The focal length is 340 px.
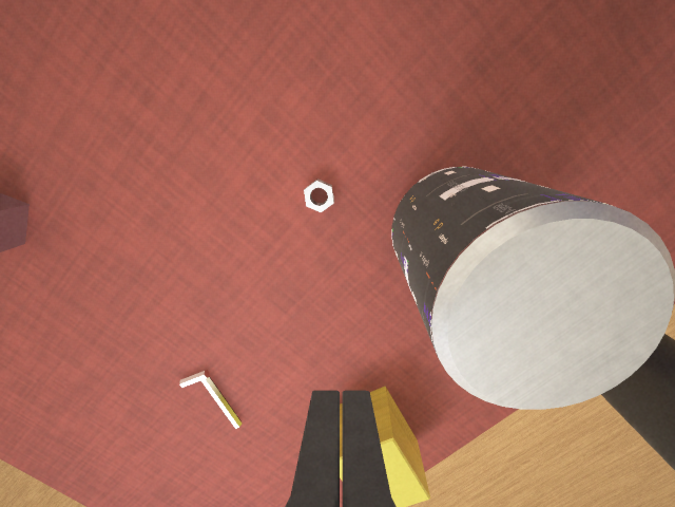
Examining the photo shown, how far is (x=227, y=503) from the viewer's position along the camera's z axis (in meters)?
0.29

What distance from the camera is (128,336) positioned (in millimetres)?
238

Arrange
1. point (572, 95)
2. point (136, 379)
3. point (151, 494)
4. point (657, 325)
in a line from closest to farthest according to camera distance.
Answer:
1. point (657, 325)
2. point (572, 95)
3. point (136, 379)
4. point (151, 494)

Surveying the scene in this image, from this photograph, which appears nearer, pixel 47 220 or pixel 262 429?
pixel 47 220

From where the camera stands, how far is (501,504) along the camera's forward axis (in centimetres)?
163.0

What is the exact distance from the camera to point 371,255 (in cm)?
21.3

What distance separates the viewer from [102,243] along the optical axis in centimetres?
21.5

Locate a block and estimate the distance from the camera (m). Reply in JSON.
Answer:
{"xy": [397, 451], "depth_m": 0.207}

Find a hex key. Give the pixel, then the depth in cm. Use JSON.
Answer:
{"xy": [214, 393], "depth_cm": 24.7}

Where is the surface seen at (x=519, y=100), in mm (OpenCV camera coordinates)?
(98, -82, 181)

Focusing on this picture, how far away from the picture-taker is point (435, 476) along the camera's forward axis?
1580 mm

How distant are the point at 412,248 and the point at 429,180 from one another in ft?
0.18

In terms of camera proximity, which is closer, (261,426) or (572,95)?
(572,95)

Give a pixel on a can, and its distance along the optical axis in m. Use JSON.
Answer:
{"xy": [532, 286], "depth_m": 0.098}

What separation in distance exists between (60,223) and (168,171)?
0.265 ft

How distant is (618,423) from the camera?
1444 millimetres

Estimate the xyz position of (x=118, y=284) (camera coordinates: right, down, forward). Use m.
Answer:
(-0.147, 0.021, 0.225)

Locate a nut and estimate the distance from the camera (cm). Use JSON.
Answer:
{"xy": [319, 205], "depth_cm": 19.5}

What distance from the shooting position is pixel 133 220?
0.686ft

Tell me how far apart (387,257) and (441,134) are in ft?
0.26

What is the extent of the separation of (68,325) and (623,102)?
372mm
